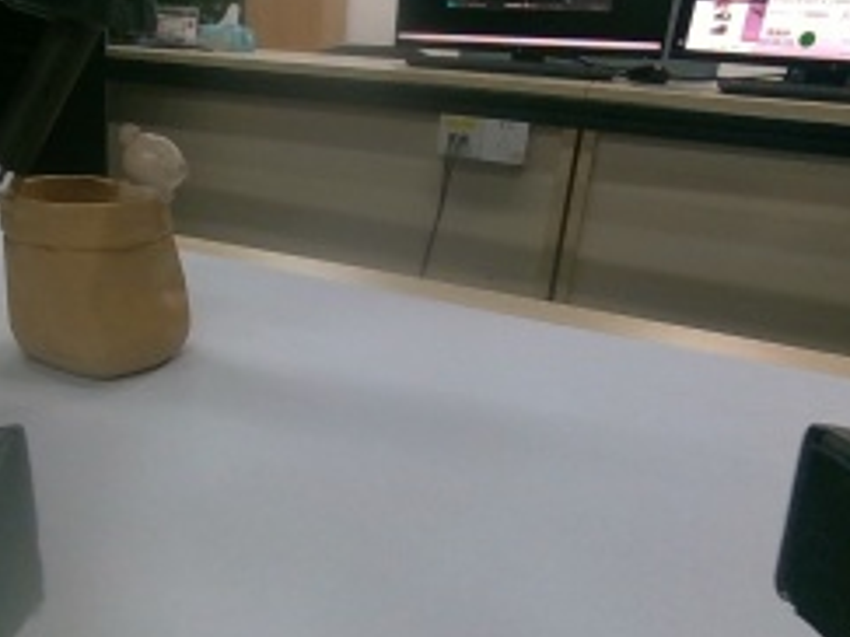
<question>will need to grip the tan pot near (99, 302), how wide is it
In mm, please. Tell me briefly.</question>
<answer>The real-world width of the tan pot near (99, 302) is close to 75 millimetres.</answer>
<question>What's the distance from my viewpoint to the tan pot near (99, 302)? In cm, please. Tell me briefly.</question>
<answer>In this image, the depth of the tan pot near (99, 302) is roughly 32.7 centimetres.</answer>
